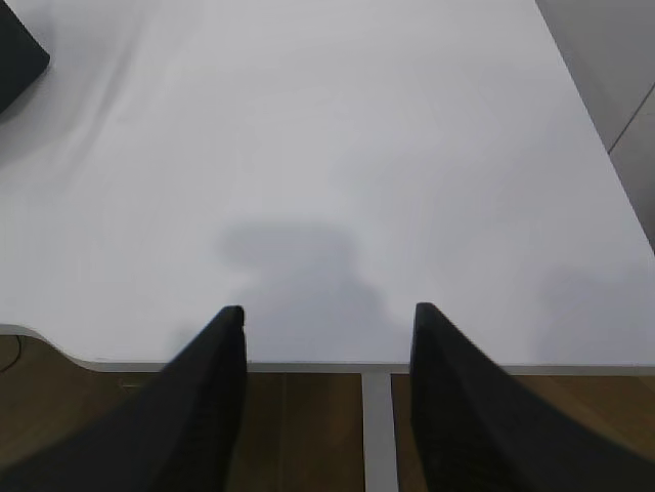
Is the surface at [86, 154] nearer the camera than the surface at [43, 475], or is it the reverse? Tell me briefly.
the surface at [43, 475]

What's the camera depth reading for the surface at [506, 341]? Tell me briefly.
32.2 cm or so.

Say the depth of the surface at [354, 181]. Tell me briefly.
About 39.4 cm from the camera.

